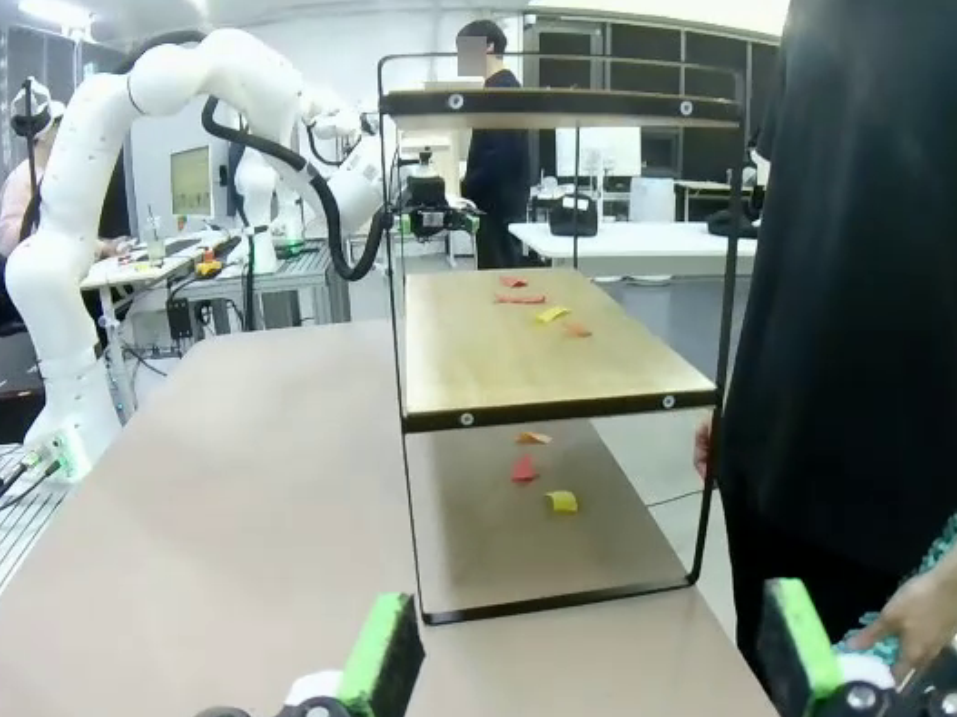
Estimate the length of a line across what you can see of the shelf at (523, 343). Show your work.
Physical span ≈ 20.0 cm
Edge pixels: (401, 354), (650, 333)
Span in the image = sqrt((650 - 401)^2 + (354 - 333)^2) = 250 px
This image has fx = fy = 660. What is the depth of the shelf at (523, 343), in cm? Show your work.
Depth = focal length * physical span / span in the image = 660 * 20.0 / 250 = 52.8 cm
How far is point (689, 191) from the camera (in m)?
6.44
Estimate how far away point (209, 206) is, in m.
2.86
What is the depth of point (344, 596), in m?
0.47
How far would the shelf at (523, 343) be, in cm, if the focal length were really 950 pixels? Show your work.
Depth = focal length * physical span / span in the image = 950 * 20.0 / 250 = 76.0 cm
